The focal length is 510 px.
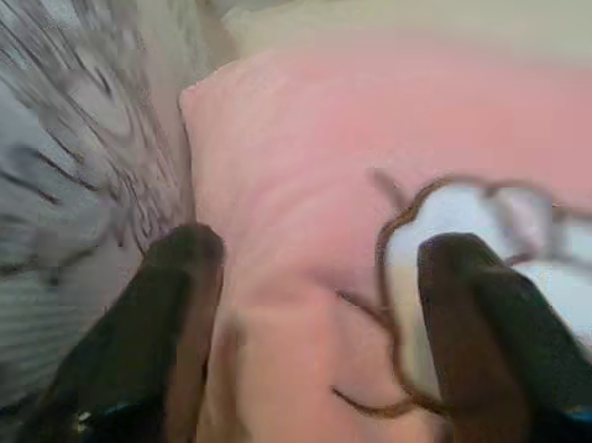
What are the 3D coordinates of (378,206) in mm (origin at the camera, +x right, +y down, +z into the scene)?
(22, -4, 138)

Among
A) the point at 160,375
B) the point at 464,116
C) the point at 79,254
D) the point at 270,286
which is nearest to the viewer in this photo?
the point at 160,375

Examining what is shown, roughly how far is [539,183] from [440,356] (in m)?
0.066

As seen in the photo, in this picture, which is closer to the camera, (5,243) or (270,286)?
(5,243)

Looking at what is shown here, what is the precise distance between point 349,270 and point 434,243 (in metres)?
0.024

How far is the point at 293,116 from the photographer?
187 mm

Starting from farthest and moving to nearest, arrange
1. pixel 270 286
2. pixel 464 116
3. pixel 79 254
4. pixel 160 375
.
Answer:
pixel 464 116 → pixel 270 286 → pixel 79 254 → pixel 160 375

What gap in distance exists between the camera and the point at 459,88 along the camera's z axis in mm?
183

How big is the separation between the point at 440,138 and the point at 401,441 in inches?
3.67

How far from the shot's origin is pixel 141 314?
73 millimetres

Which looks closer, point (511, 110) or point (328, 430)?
point (328, 430)

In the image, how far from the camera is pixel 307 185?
0.150 metres

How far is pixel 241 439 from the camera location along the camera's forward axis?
0.100 m

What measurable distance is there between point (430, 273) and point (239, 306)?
0.045 meters

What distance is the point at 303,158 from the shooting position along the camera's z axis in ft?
0.535

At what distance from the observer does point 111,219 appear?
0.115 meters

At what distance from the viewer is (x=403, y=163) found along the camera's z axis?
15.0 cm

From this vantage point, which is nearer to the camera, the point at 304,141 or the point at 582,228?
the point at 582,228

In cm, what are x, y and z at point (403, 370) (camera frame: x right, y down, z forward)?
(2.3, 3.2, 11.1)

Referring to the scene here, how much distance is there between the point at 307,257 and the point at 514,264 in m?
0.050

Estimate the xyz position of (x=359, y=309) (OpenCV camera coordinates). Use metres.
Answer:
(0.015, 0.021, 0.120)

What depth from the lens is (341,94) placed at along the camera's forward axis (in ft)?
0.619
